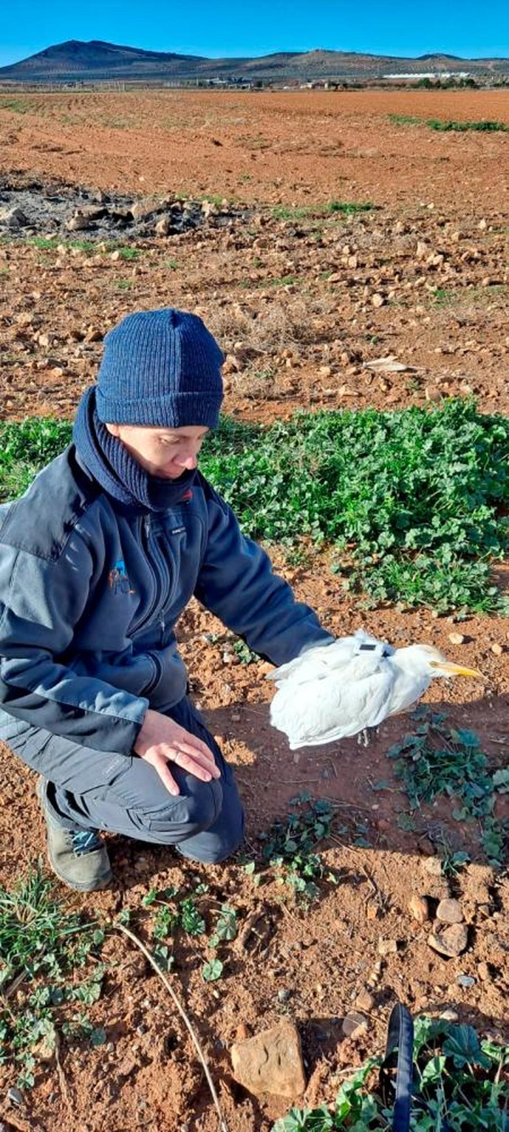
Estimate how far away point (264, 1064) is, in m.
1.922
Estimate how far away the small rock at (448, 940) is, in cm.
221.9
